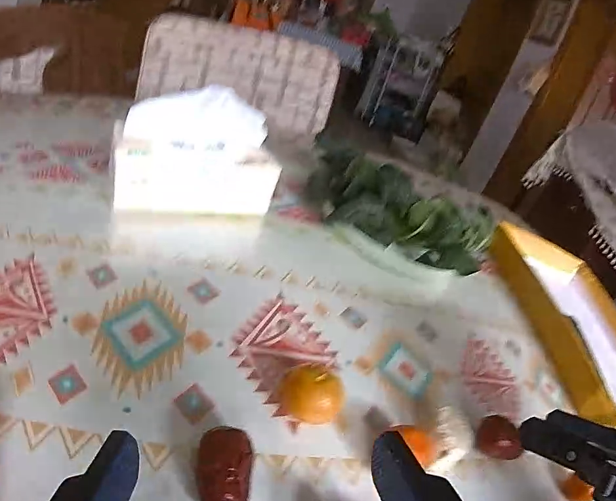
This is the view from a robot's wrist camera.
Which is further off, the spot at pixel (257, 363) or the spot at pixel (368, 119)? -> the spot at pixel (368, 119)
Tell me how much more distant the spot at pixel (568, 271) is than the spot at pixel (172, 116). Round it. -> 26 centimetres
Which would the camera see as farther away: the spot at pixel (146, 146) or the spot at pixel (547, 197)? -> the spot at pixel (547, 197)
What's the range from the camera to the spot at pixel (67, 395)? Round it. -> 17 centimetres
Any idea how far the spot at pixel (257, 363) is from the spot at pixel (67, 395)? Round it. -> 11 centimetres
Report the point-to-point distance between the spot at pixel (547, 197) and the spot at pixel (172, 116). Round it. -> 181 centimetres
